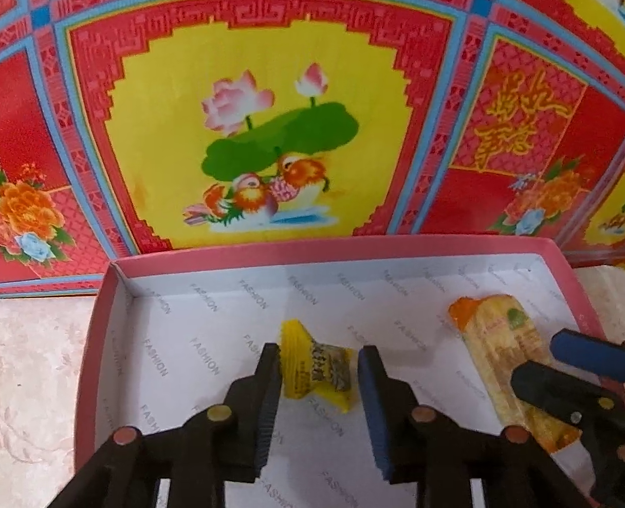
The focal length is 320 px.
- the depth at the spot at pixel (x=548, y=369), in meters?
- 0.097 meters
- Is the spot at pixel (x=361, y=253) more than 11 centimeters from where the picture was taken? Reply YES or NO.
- YES
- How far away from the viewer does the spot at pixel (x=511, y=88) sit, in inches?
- 3.8 inches
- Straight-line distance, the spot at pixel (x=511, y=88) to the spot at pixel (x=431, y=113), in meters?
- 0.039 meters
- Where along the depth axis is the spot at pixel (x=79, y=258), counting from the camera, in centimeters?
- 13.7 centimeters
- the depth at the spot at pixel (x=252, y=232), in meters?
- 0.146 meters
